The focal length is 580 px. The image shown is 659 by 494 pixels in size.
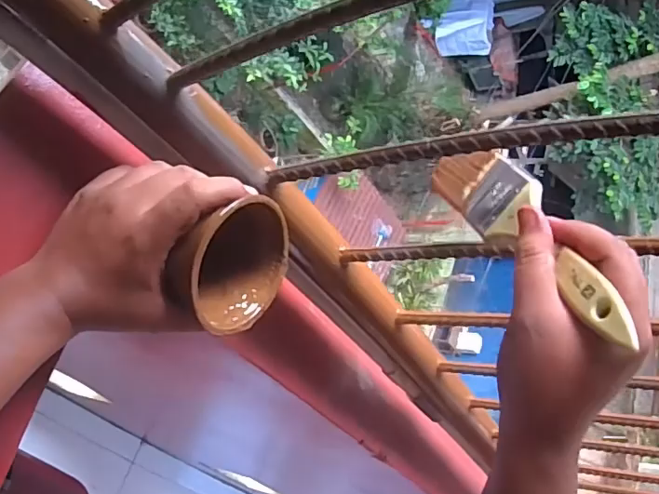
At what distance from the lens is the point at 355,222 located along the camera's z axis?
723.0 centimetres

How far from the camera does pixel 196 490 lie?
1918mm

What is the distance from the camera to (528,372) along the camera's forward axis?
26.5 cm

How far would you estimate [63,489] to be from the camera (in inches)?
44.29

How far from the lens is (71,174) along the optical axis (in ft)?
1.268

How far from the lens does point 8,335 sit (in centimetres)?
29.2

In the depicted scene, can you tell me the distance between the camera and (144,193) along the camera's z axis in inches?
12.83
